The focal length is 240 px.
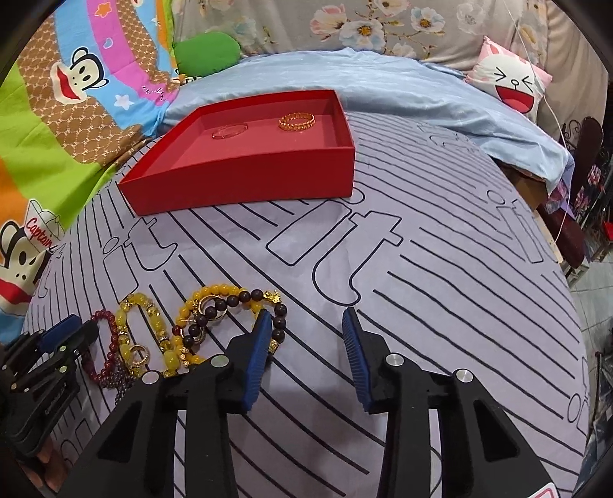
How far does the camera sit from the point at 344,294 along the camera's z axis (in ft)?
0.496

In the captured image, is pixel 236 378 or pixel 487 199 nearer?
pixel 236 378

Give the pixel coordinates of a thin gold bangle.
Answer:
[230, 131]

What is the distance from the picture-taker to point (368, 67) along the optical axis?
603 mm

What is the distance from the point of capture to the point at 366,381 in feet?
0.232

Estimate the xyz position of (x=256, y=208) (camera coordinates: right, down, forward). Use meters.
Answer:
(-0.045, -0.044, 0.206)

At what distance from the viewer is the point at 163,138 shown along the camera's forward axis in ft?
0.825

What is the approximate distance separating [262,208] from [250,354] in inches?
5.84

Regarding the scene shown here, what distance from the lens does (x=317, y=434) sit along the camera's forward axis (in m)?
0.101

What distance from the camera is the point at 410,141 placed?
281 mm

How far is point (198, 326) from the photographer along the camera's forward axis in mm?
135

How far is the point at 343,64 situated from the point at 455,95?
0.427 meters

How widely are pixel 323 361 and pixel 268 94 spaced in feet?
1.266

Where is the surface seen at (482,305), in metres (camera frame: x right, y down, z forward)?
(0.125, 0.034, 0.134)

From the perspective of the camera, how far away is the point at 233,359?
80 mm

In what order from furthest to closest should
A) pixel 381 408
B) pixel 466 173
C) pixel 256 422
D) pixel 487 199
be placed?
pixel 466 173, pixel 487 199, pixel 256 422, pixel 381 408

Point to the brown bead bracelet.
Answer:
(245, 297)

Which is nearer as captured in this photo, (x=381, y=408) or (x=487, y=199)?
(x=381, y=408)

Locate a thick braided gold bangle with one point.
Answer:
(297, 121)

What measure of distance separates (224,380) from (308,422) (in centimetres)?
6.5
